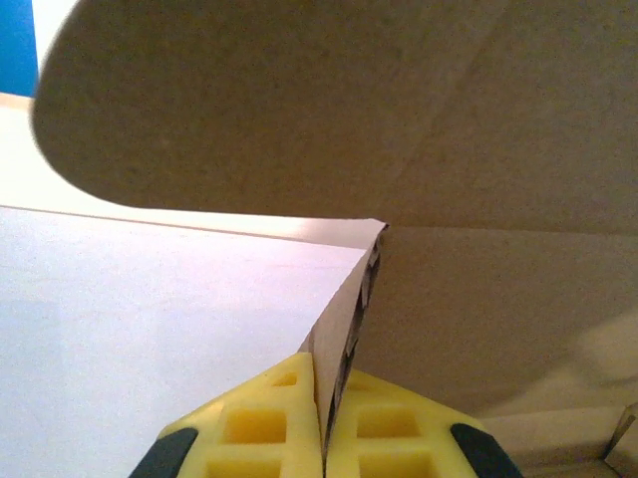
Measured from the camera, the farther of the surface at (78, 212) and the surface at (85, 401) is the surface at (78, 212).
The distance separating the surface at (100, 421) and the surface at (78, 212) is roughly 0.315 m.
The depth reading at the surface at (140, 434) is 0.228 m.
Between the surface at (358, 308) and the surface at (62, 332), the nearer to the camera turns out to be the surface at (358, 308).
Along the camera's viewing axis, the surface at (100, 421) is 0.230 m out.
